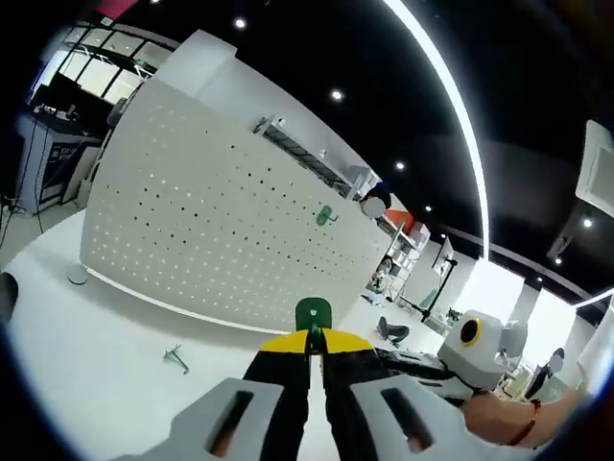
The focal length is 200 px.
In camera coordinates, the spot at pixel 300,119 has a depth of 2679 mm.
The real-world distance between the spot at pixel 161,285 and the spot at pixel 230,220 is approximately 191 mm.
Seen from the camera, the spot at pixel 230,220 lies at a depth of 337 mm.
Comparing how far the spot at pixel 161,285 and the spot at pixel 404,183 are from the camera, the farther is the spot at pixel 404,183.
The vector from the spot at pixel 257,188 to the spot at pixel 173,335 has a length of 310 mm.
